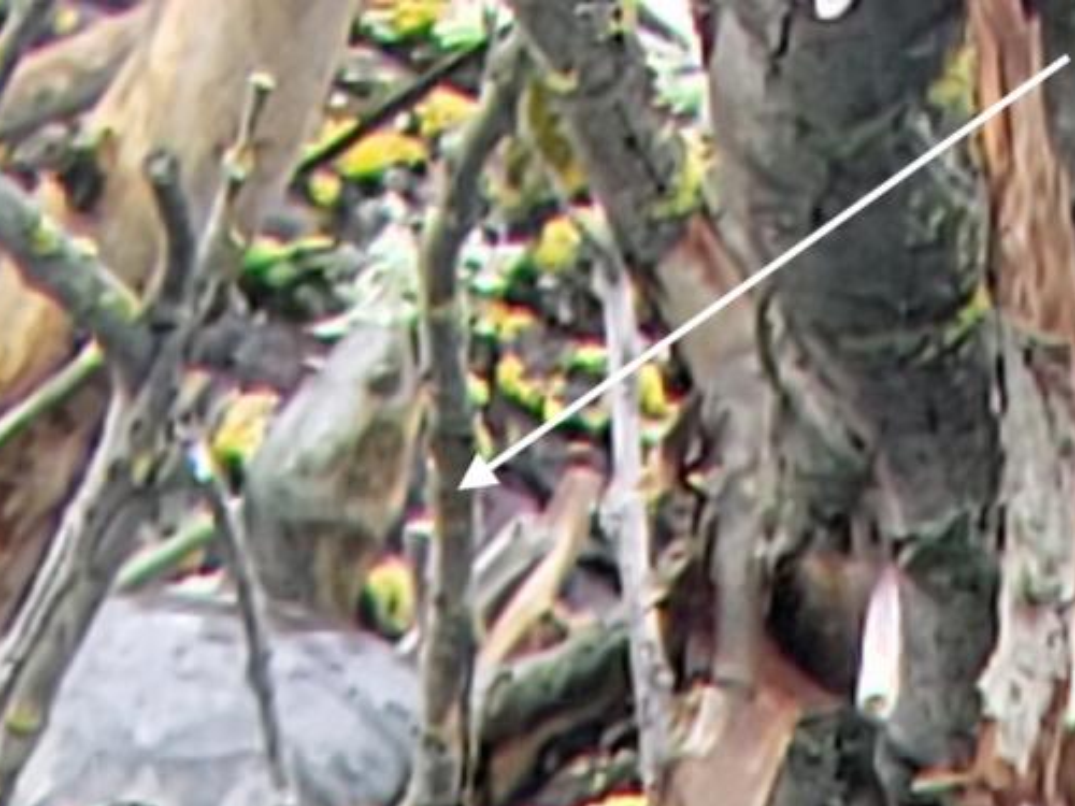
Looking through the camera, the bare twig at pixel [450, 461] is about 1.60 meters away.
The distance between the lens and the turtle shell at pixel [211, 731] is 1.94 meters.
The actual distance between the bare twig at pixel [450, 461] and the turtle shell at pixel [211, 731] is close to 0.37 meters.
